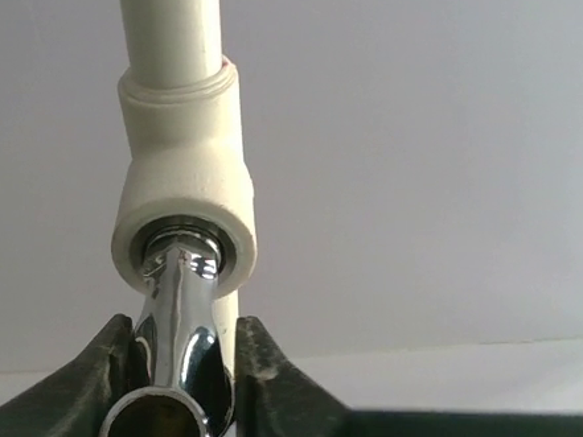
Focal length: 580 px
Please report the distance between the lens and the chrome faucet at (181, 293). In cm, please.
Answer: ~12.6cm.
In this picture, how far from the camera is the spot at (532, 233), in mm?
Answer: ~701mm.
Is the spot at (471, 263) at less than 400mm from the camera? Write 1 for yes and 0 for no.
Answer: 0
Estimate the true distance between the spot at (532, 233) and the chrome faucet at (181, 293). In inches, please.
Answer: ~25.5in.
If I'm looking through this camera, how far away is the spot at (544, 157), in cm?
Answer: ~65.3cm.
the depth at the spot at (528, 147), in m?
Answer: ~0.643m.
